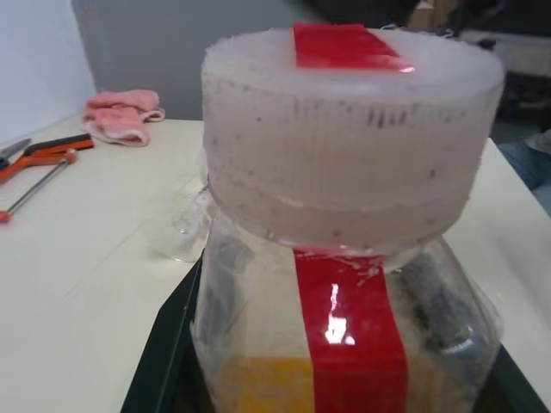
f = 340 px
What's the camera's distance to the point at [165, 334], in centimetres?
The camera is 6.4 centimetres from the point at [165, 334].
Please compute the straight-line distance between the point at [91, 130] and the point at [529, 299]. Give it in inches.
roughly 25.7 inches
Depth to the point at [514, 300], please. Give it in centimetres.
Maybe 24.3 centimetres.
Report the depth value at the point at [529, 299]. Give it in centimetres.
Around 24.3 centimetres.
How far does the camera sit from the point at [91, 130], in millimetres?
Around 597 millimetres.
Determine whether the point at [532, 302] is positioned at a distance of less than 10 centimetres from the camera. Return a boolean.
False
